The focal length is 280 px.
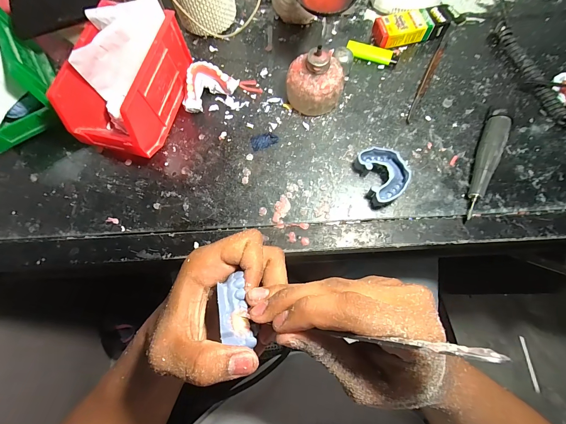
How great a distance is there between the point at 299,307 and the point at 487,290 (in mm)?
895

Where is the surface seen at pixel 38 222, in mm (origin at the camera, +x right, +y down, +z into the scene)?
(-316, 13, 358)

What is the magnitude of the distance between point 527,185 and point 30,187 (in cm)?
64.7

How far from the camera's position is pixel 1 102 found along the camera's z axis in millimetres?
355

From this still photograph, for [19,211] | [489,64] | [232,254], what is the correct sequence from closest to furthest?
1. [232,254]
2. [19,211]
3. [489,64]

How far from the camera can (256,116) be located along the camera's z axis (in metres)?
0.39

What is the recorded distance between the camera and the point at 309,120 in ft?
1.28

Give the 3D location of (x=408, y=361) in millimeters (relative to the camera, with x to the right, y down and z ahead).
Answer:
(70, 83, 154)

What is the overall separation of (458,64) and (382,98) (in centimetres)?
12.6

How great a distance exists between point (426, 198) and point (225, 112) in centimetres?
29.5

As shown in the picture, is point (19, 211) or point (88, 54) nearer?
point (88, 54)

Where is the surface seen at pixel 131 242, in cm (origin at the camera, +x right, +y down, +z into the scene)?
(-19.1, 3.9, 35.0)

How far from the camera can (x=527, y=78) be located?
1.256 ft

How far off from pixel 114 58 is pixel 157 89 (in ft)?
0.20

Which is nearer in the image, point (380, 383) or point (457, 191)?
point (380, 383)

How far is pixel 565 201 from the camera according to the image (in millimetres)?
342

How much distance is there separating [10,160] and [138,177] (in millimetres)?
183

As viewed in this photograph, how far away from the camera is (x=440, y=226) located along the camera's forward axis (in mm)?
344

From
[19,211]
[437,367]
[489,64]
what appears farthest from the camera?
[489,64]

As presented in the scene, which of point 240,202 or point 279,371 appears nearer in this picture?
point 279,371

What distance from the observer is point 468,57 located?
40.6 cm

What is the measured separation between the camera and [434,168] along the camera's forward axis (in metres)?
0.36

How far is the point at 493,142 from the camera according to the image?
1.120 feet
